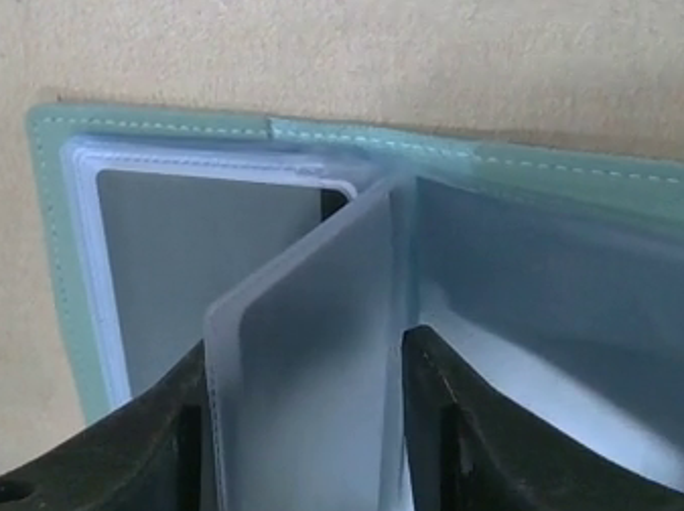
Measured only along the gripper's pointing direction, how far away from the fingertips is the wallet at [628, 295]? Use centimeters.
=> approx. 0.6 centimeters
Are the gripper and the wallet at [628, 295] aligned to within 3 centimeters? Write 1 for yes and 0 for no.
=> 0
